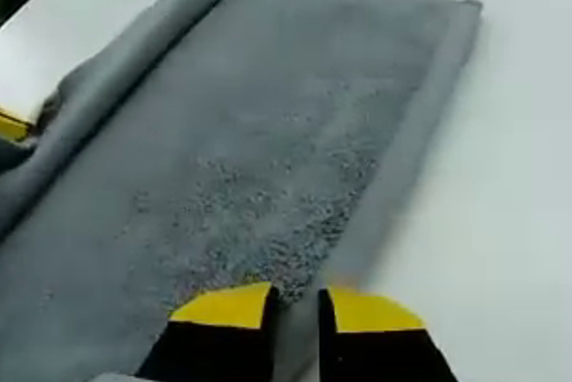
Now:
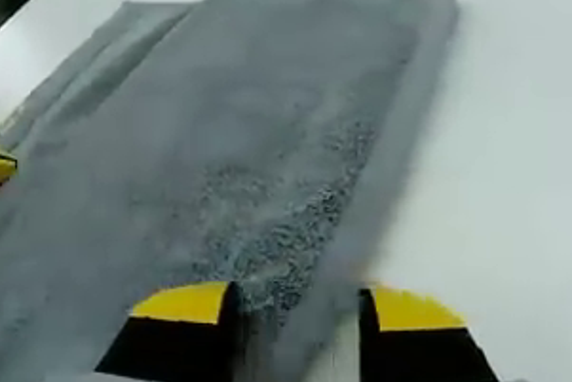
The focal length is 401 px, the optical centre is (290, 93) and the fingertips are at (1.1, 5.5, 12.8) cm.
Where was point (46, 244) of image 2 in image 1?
[51, 245]
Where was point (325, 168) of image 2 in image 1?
[330, 182]
